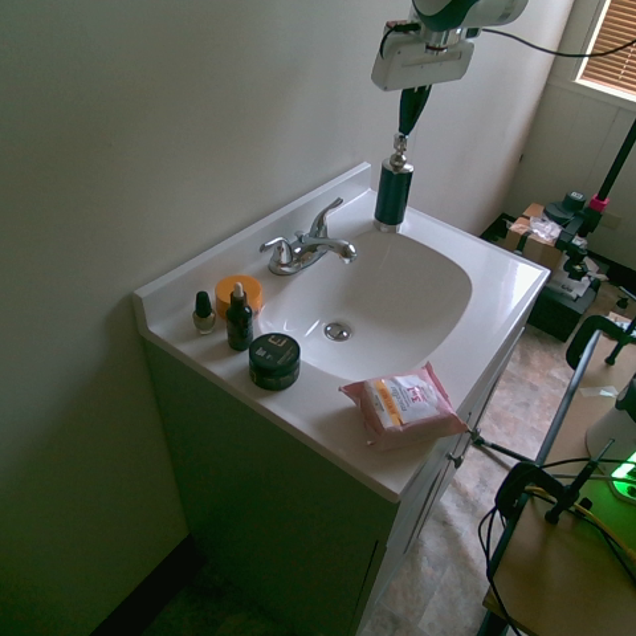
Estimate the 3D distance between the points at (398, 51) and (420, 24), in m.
0.054
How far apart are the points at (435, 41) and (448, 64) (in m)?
0.086
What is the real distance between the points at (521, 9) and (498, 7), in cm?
5.3
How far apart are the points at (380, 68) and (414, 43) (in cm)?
6.3
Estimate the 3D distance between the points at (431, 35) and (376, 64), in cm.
9.3
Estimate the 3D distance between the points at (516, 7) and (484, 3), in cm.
7.1
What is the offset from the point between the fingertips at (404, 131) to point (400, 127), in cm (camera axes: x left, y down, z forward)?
0.8, -0.5, -0.5
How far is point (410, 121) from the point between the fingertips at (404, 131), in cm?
3.1
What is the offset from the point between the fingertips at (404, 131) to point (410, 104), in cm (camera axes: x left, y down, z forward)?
-0.6, -2.8, -5.8
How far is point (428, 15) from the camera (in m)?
0.688
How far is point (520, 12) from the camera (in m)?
0.743
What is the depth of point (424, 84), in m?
0.903
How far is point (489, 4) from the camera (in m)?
0.693
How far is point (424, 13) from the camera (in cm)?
69.1
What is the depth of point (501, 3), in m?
0.704
